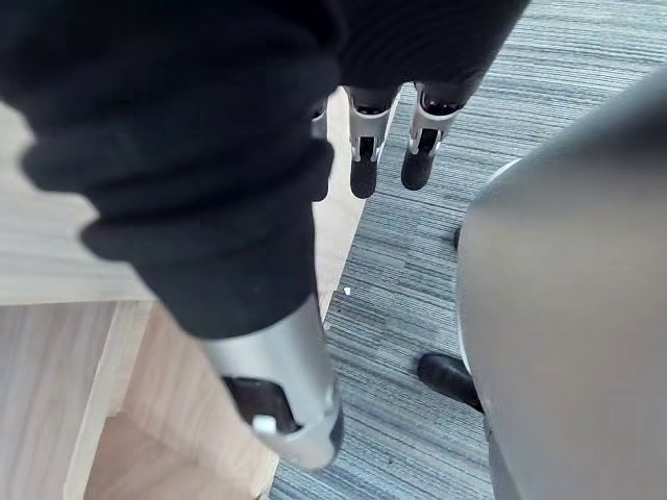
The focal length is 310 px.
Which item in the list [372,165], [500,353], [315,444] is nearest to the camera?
[315,444]

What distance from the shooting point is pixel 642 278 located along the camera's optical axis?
9.8 cm

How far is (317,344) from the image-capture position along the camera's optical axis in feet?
0.20

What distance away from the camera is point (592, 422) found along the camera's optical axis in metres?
0.11

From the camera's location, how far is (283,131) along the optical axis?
45 mm

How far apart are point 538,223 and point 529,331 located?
1.80 inches

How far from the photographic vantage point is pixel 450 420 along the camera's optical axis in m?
0.56

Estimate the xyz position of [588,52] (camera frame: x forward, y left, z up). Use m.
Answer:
(0.539, -0.461, 0.362)

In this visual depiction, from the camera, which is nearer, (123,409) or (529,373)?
(529,373)

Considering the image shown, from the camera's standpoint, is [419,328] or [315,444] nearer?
[315,444]

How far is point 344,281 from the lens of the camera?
644 millimetres

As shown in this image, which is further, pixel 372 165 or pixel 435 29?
pixel 372 165

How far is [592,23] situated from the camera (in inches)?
21.23

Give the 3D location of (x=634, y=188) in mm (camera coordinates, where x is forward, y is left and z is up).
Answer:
(106, -106, 25)

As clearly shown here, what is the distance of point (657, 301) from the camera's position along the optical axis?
9.3cm

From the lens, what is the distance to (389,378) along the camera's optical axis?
60.0cm

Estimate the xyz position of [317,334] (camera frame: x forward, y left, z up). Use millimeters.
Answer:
(61, 1, -14)

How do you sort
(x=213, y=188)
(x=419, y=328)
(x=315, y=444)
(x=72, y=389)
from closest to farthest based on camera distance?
1. (x=213, y=188)
2. (x=315, y=444)
3. (x=72, y=389)
4. (x=419, y=328)

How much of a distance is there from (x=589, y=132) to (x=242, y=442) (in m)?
0.67

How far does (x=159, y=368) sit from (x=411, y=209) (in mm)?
612

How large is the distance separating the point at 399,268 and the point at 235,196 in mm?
592

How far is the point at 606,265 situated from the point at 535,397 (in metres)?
0.06

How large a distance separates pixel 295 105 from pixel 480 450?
66.6 cm
